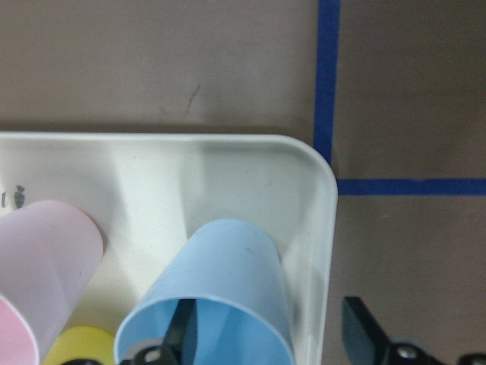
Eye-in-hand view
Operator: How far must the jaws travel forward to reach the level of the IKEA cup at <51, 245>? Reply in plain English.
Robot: The axial distance from the jaws to the IKEA cup at <51, 245> is 2.5 cm.
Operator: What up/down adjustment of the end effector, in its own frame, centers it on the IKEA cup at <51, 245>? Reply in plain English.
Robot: The vertical component of the IKEA cup at <51, 245>'s offset from the gripper axis, in the wrist image, is 2.3 cm up.
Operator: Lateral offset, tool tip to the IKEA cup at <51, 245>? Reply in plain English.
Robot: Measured sideways from the fingers, the position of the IKEA cup at <51, 245> is 11.4 cm left.
